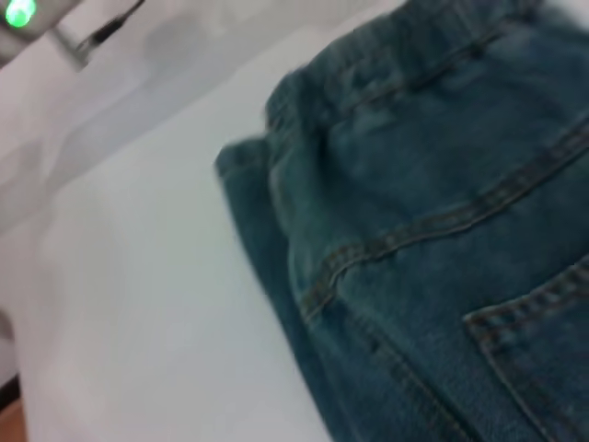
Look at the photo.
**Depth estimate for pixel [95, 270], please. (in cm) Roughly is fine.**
Pixel [95, 270] sits about 38 centimeters away.

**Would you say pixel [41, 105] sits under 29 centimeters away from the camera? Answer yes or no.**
No.

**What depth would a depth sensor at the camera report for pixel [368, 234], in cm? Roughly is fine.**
About 29 centimeters from the camera.

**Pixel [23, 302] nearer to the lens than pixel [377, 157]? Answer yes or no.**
No.

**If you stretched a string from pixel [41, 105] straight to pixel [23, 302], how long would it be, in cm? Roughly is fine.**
Just about 21 centimeters.

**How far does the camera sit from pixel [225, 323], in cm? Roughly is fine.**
Estimated at 31 centimeters.

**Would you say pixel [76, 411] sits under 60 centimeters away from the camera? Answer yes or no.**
Yes.

